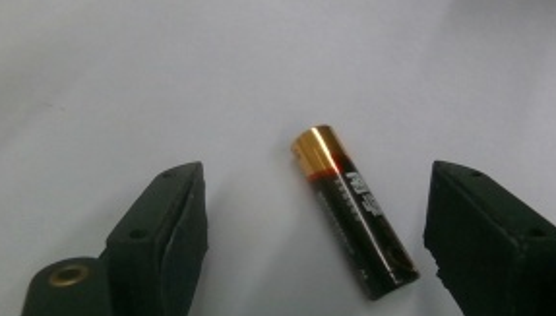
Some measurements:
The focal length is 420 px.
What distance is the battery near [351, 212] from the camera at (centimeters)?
11.2

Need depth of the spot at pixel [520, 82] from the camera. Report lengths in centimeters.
16.9

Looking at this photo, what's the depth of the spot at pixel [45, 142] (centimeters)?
12.1

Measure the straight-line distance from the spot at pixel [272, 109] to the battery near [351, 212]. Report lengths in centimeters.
4.7

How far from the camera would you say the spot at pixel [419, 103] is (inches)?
6.1

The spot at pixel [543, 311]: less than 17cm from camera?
yes

